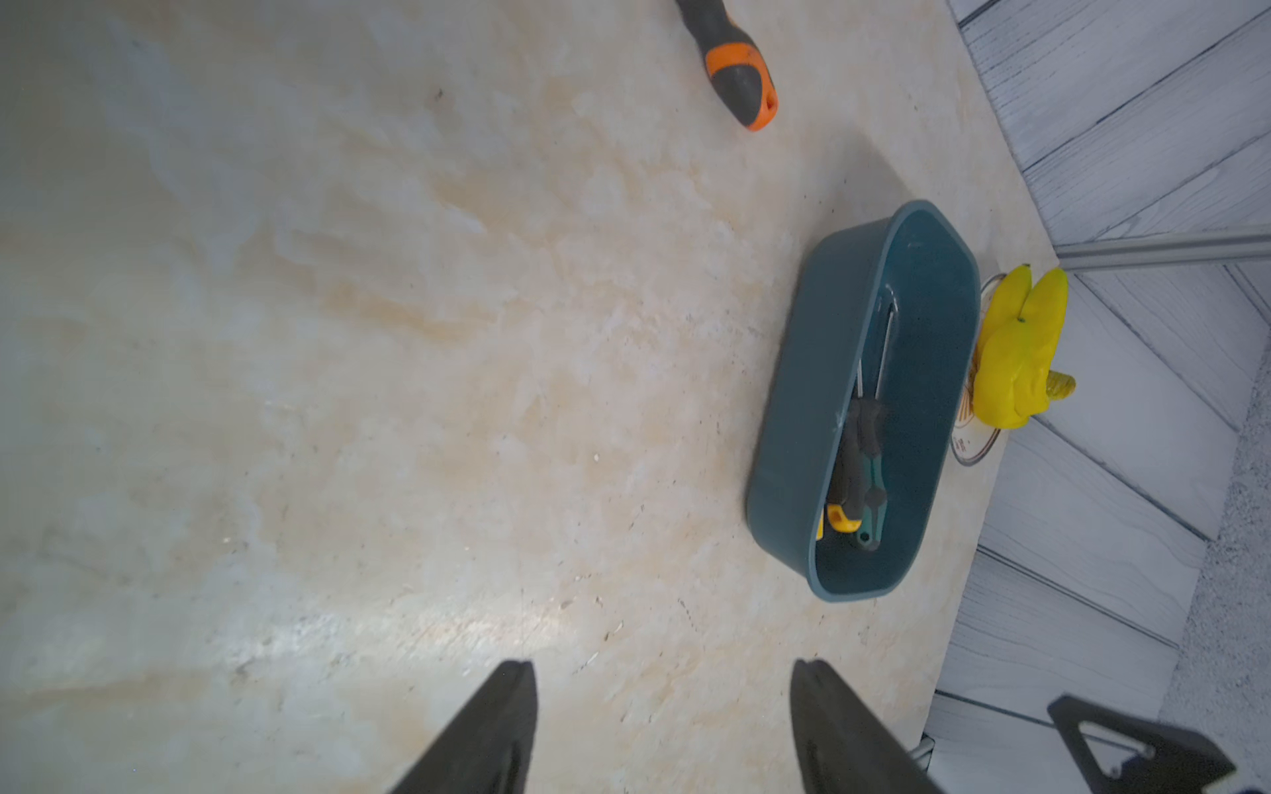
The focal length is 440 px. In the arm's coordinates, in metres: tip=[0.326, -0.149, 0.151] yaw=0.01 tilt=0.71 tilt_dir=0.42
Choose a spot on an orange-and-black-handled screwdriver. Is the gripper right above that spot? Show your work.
Orange-and-black-handled screwdriver: pixel (739, 75)
Going straight down, the gripper lands at: (462, 486)
Gap right in the image ≈ 0.143 m
Gap up in the image ≈ 0.182 m
Image right, in the arm's axes = (cos(yaw), sin(yaw)) = (cos(0.01), sin(0.01)) = (1.000, 0.010)
Image up, in the arm's axes = (-sin(yaw), cos(yaw)) = (-0.010, 1.000)
Move = gap right × image right + gap up × image up = 0.143 × (1.000, 0.010) + 0.182 × (-0.010, 1.000) = (0.141, 0.183) m
New position = tip + move = (0.326, -0.149) + (0.141, 0.183) = (0.467, 0.034) m
Length of the move = √(0.141² + 0.183²) = 0.231 m
Lined up (within 0.02 m)? 0.231 ≥ 0.02, so no
